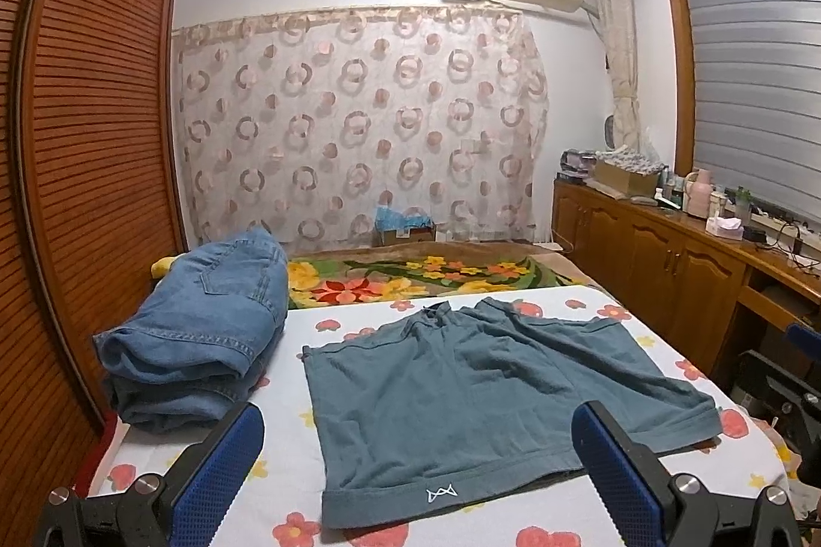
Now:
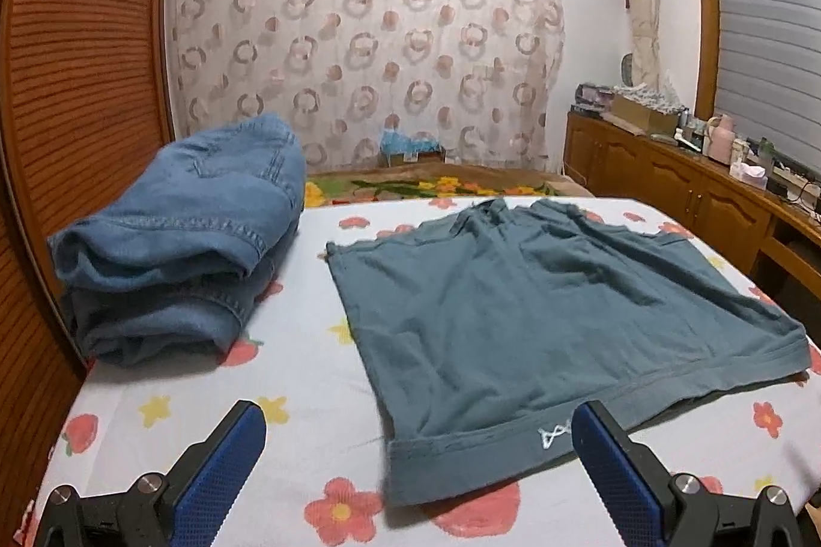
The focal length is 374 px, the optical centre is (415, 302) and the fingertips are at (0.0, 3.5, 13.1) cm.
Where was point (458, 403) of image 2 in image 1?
[372, 470]
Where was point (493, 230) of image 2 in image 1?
[436, 332]
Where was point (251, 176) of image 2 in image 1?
[244, 298]
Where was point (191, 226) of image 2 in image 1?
[202, 341]
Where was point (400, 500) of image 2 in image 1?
[326, 525]
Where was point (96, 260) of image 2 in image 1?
[134, 359]
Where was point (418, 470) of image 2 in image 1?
[339, 509]
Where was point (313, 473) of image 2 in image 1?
[280, 507]
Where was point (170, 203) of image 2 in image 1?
[185, 320]
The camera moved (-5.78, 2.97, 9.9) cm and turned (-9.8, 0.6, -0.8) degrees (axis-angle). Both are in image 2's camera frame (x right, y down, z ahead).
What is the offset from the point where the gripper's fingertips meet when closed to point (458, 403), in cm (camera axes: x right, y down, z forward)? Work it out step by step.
In image 1: (372, 470)
Lens distortion: small
Without the rotation = (372, 470) rotated by (9.8, -0.6, 0.8) degrees = (369, 398)
Parallax in x = 369 - 458 = -89 px
Pixels from centre = 369 - 415 = -46 px
Depth = (focal length * move right - pixels from centre * move ahead) / parallax = (374 * (-5.78) - (-46) * 9.9) / (-89) = (-2161.72 - (-455.4)) / (-89) = -1706.32 / (-89) = 19.2 cm
Right of the camera ~ 2.3 cm
Down from the camera ~ 5.3 cm
Offset = (right, down, depth) - fingertips = (2.3, 5.3, 19.2) - (0.0, 3.5, 13.1) = (2.3, 1.8, 6.1) cm
If I closed now, would that point be between the fingertips? no
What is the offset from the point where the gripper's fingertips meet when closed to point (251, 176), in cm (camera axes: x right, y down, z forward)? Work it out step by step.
In image 1: (244, 298)
Lens distortion: too large to triangulate
Depth ~ 26.4 cm
Right of the camera ~ -13.0 cm
Down from the camera ~ -10.0 cm
Offset = (right, down, depth) - fingertips = (-13.0, -10.0, 26.4) - (0.0, 3.5, 13.1) = (-13.0, -13.5, 13.3) cm
If I closed now, would that point be between the fingertips? no
